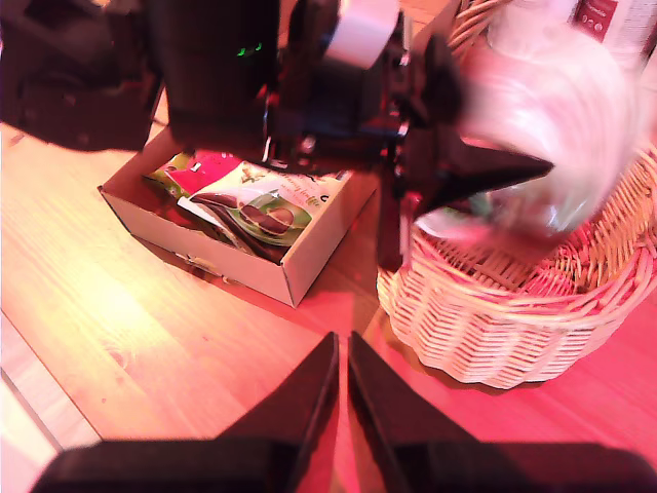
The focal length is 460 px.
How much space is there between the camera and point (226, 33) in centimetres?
17.6

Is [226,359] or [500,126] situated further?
[226,359]

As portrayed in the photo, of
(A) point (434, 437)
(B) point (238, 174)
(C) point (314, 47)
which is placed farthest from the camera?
(B) point (238, 174)

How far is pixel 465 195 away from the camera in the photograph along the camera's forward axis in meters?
0.247

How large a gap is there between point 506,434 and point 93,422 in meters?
0.305

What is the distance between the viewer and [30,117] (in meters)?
0.209

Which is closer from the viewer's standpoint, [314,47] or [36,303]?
[314,47]

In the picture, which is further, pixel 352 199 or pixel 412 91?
pixel 352 199

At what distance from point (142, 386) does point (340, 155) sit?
260mm

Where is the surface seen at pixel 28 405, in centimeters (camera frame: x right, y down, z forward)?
(-24.1, 12.2, 36.5)

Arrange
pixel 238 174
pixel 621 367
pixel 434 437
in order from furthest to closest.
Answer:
pixel 238 174 > pixel 621 367 > pixel 434 437

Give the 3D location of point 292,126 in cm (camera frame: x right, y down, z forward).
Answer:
(-2.0, -5.6, 21.2)

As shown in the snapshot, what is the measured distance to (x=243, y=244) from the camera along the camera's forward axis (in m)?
0.394

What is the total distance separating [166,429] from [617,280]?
1.046ft

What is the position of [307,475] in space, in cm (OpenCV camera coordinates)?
(-0.5, 3.9, 8.0)

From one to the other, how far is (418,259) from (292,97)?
0.128 meters

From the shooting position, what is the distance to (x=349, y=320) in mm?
391

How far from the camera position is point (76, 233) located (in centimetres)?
46.9

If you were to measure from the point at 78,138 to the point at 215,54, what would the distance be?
8.6 centimetres

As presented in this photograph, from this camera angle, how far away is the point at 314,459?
3.39 inches

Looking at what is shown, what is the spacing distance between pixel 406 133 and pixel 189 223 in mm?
298

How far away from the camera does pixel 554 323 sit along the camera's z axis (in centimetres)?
25.4

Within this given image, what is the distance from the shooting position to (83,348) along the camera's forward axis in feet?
1.286
